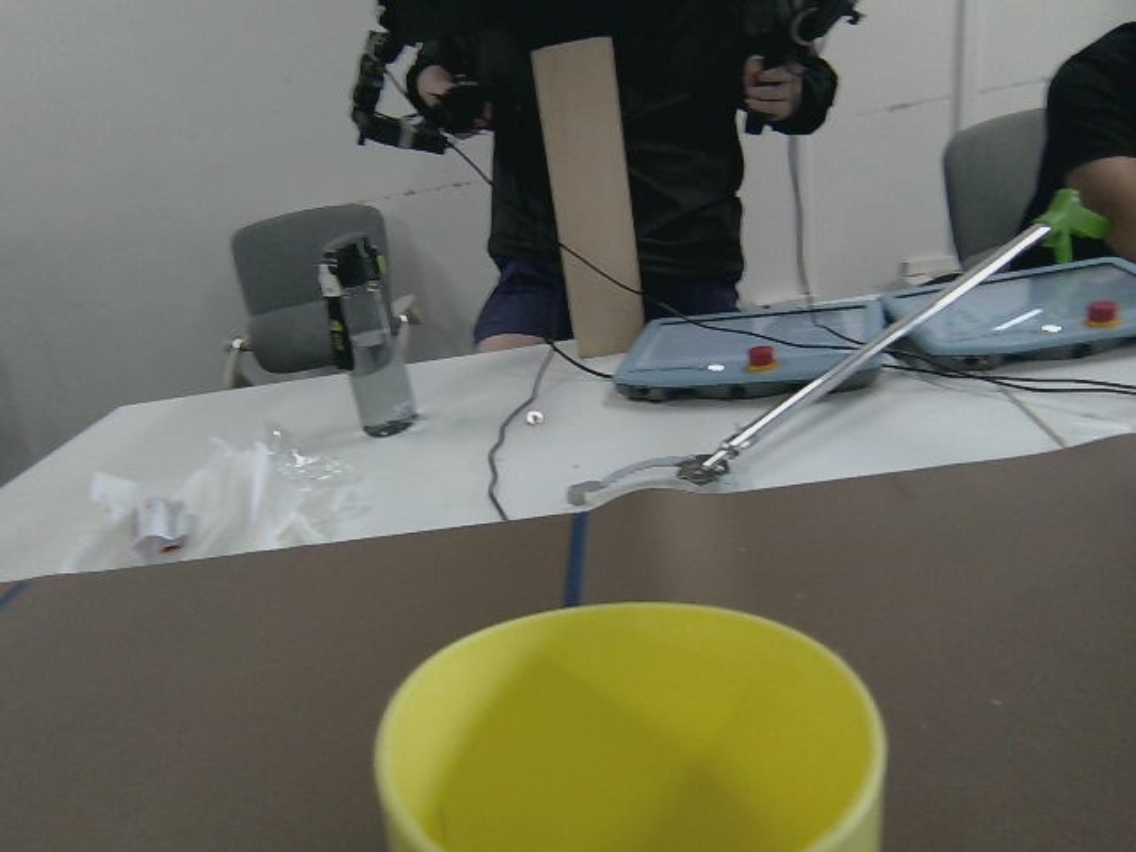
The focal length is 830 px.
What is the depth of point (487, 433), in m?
0.847
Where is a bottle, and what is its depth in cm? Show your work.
Location: (361, 318)
Edge pixels: (346, 240), (385, 435)
Span in the image = sqrt((385 - 346)^2 + (435 - 240)^2) = 199 px
True span: about 20.4 cm
Depth = focal length * true span / span in the image = 830 * 20.4 / 199 = 85.1 cm
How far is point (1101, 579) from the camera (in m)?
0.410
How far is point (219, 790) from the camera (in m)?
0.383
